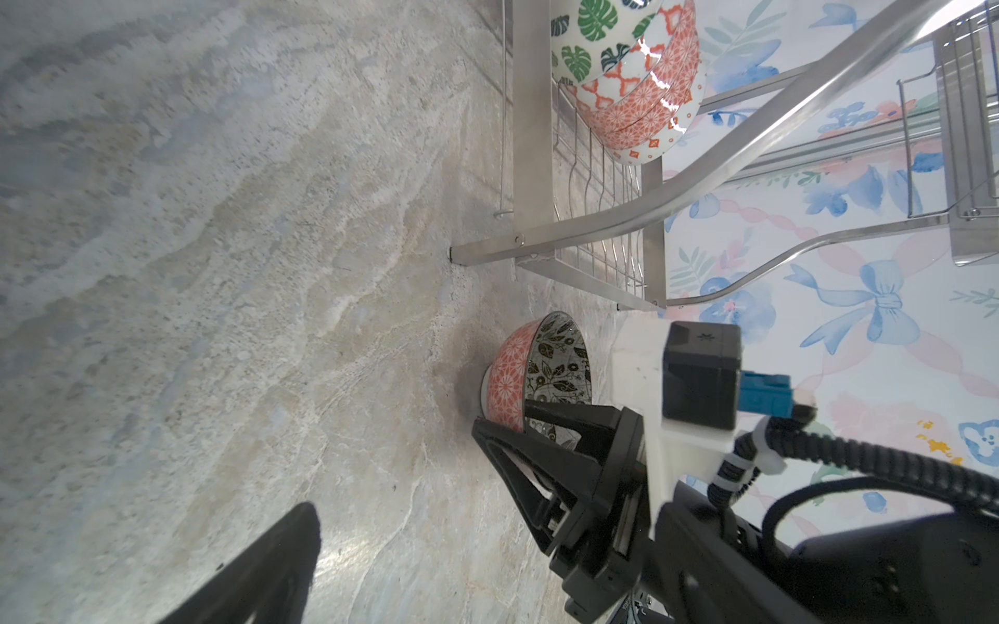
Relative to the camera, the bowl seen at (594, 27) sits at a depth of 23.9 cm.
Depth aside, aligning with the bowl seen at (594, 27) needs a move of 7.4 cm to the right and 14.8 cm up.
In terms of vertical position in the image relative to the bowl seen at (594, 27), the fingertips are further down.
